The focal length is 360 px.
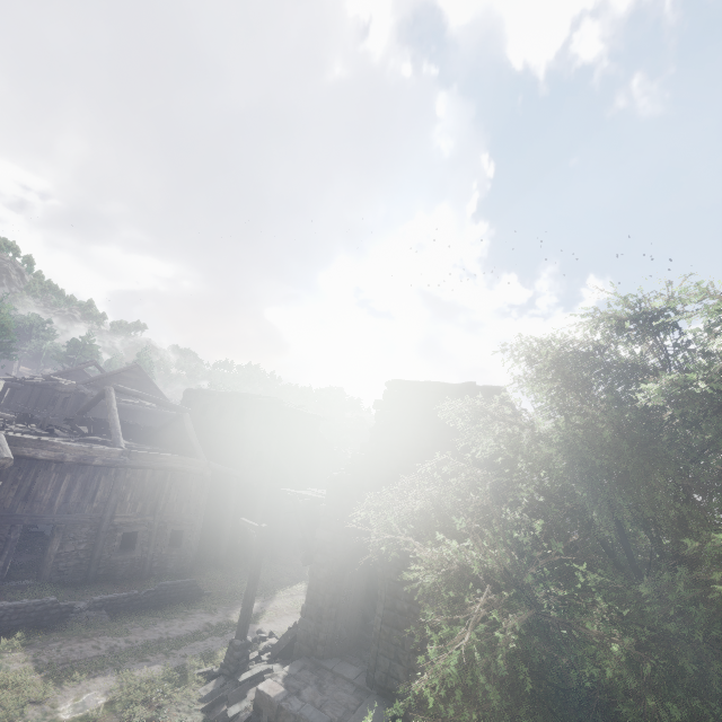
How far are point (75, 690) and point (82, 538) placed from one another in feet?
26.5

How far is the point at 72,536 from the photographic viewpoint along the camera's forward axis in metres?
15.9

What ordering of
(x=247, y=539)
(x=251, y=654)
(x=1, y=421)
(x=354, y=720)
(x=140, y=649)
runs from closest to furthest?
(x=354, y=720), (x=140, y=649), (x=251, y=654), (x=1, y=421), (x=247, y=539)

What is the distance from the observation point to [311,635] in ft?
40.5

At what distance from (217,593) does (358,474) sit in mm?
11269

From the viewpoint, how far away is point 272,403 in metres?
25.8

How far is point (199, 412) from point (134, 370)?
12383 mm

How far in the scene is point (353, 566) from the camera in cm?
1305

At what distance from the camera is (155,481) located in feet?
61.7

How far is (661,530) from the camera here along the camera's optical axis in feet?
18.2

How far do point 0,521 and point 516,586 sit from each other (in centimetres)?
1919

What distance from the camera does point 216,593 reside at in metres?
17.9

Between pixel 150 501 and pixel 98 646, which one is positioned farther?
pixel 150 501

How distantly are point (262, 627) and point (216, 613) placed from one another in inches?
97.1

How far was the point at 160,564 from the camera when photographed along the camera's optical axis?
18844mm

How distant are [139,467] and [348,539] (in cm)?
1205

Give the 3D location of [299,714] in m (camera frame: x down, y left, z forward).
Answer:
(9.37, 1.63, 9.56)

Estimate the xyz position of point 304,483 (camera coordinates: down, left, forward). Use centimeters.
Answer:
(1063, 495, 3136)

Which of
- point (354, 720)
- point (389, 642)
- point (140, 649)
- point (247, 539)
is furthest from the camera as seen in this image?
point (247, 539)

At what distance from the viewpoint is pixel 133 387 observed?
35.2m

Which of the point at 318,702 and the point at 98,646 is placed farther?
the point at 98,646

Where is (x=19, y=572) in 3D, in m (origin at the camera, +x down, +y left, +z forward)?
(9.05, 14.60, 15.45)
